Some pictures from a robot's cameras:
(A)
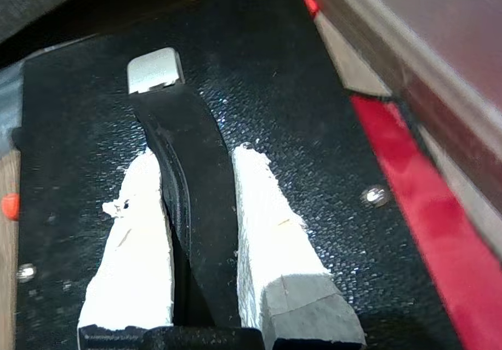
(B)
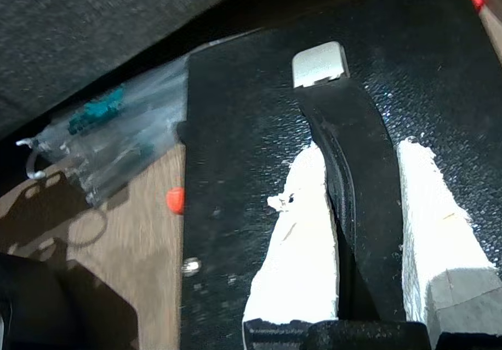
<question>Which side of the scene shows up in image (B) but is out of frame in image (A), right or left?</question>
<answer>left</answer>
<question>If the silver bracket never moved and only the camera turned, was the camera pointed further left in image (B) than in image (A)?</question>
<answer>yes</answer>
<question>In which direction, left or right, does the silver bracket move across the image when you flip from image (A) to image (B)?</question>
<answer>right</answer>
